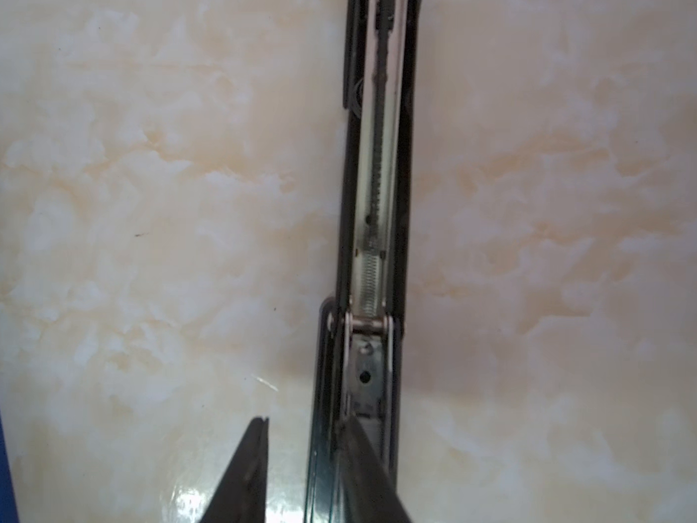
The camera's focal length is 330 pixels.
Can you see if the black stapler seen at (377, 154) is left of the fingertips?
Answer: no
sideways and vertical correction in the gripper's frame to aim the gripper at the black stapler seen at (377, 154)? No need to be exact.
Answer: Move the gripper 3 cm to the right and 6 cm up.
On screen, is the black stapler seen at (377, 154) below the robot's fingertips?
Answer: No.
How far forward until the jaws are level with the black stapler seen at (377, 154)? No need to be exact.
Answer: About 5 cm, forward only.
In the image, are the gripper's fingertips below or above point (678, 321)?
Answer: In the image, the gripper's fingertips are below point (678, 321).
